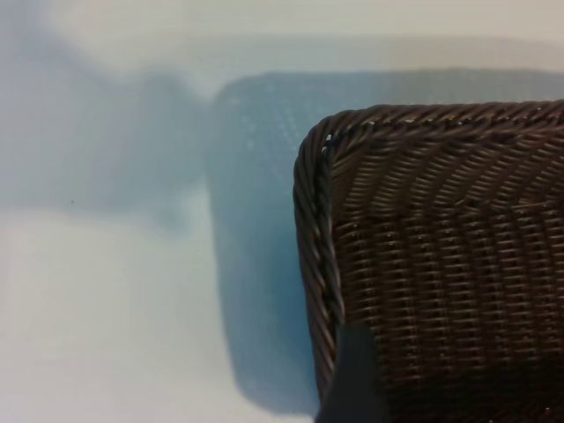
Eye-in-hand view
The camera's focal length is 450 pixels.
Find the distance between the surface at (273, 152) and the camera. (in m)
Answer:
0.328m
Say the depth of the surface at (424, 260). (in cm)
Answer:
32.2cm
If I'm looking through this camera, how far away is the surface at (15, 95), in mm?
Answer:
290mm
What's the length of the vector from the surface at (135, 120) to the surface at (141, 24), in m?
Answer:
0.072m
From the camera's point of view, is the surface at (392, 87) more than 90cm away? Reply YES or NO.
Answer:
NO
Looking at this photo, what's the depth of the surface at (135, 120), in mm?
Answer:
307mm
